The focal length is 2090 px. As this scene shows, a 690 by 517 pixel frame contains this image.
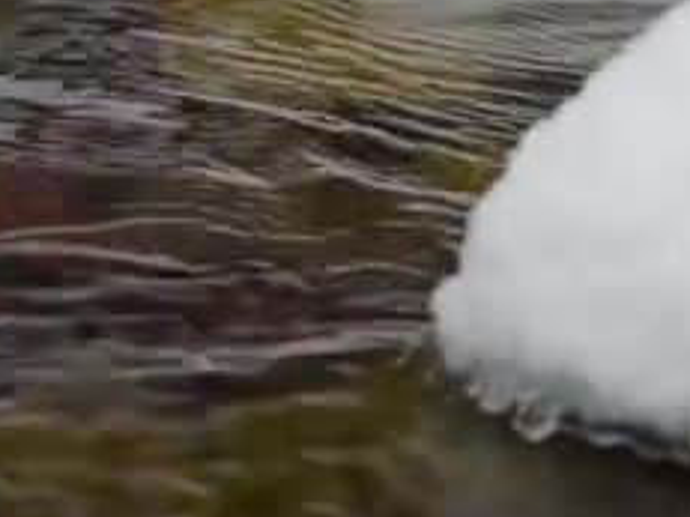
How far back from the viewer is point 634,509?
6.86 ft

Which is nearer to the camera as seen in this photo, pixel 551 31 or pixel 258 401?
pixel 258 401

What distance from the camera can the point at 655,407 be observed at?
2111 mm

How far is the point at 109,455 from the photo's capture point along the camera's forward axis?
84.4 inches

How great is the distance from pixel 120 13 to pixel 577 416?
1.50m

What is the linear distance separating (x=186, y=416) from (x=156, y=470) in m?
0.11

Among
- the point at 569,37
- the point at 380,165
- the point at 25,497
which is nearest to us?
the point at 25,497

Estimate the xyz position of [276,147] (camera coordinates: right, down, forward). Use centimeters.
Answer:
(-9, -15, 288)

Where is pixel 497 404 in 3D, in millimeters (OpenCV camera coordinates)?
(159, 153, 2209)

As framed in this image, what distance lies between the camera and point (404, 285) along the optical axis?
2.51 meters

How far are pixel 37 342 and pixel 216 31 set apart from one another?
109 centimetres

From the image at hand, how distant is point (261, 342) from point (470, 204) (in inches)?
19.4

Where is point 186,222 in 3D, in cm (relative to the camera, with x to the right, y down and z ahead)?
(-20, -5, 264)

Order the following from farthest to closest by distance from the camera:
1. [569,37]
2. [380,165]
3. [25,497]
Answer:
[569,37] > [380,165] > [25,497]

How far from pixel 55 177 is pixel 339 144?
0.41 m

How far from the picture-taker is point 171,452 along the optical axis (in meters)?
2.15

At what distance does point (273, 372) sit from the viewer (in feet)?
7.58

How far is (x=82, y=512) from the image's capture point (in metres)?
2.05

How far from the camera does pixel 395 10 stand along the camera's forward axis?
11.7 feet

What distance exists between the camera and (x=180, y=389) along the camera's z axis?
227 centimetres

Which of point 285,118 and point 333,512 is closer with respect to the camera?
point 333,512

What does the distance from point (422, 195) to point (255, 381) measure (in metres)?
0.56

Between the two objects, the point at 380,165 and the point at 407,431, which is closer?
the point at 407,431
